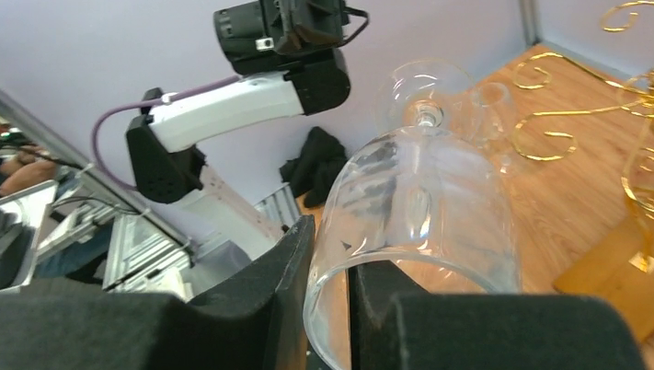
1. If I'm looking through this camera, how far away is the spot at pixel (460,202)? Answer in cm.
11.3 centimetres
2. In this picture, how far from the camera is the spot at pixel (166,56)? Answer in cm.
75.8 centimetres
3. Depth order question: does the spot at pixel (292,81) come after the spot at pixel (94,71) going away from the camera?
no
